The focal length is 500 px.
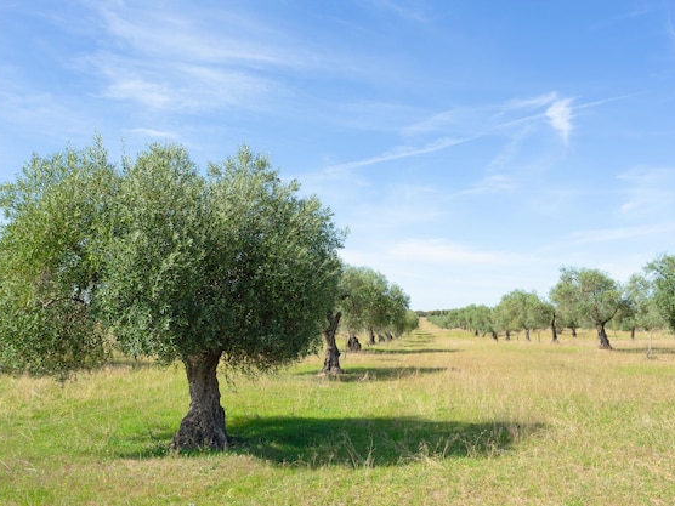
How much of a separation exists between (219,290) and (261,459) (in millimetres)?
5673

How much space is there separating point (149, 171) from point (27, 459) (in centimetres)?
1072

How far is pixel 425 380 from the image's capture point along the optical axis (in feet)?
111

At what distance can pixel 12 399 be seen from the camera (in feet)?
89.9

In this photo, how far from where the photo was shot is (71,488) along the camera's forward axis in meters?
13.9

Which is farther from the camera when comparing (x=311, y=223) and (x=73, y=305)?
(x=311, y=223)

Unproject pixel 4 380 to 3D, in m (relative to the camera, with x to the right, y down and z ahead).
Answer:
(-23.81, 9.10, 35.35)

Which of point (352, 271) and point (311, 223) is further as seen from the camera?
point (352, 271)

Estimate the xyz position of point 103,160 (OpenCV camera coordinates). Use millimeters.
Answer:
(-8480, -3345, 18024)

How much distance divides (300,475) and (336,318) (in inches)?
1003

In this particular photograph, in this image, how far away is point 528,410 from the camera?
2286cm

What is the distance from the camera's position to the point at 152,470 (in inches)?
598

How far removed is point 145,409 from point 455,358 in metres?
36.1

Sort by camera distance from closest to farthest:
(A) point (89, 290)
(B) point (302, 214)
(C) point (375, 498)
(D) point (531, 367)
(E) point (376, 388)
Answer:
(C) point (375, 498) < (A) point (89, 290) < (B) point (302, 214) < (E) point (376, 388) < (D) point (531, 367)

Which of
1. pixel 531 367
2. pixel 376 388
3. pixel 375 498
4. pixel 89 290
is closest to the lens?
pixel 375 498

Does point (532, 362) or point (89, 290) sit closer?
point (89, 290)

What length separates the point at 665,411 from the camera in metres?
22.4

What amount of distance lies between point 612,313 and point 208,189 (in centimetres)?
7357

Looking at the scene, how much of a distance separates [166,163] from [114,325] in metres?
5.94

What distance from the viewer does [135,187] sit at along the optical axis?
16000 millimetres

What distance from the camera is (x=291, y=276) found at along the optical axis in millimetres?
17051

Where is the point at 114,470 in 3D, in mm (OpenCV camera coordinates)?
(-6917, 6744, 15429)

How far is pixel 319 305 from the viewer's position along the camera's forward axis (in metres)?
18.4
